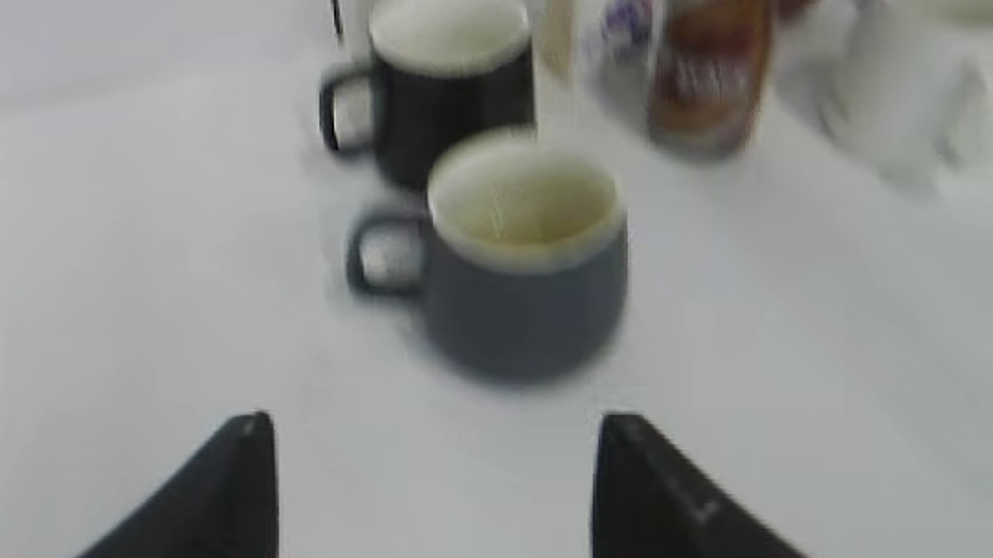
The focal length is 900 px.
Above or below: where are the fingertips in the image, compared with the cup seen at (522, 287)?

Below.

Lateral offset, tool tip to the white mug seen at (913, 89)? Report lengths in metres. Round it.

0.24 m right.

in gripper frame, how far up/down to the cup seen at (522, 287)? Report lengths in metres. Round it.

0.06 m down.

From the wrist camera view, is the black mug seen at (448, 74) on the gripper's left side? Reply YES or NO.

NO.

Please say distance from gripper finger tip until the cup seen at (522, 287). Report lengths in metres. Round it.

Approx. 0.22 m.

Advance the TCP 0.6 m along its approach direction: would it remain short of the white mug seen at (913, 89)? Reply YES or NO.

NO.

